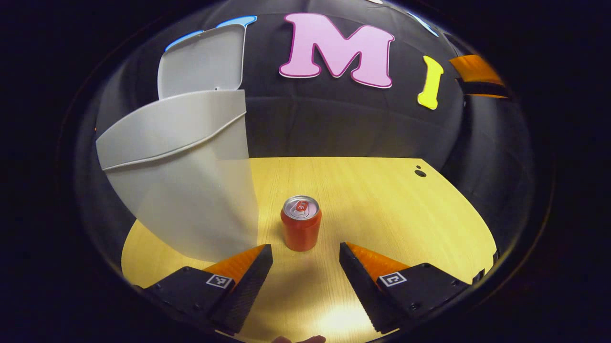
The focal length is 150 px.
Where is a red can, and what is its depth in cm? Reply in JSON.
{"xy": [300, 213], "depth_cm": 21.8}
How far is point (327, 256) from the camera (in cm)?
25.7
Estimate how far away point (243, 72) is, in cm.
32.4
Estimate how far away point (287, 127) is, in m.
0.494
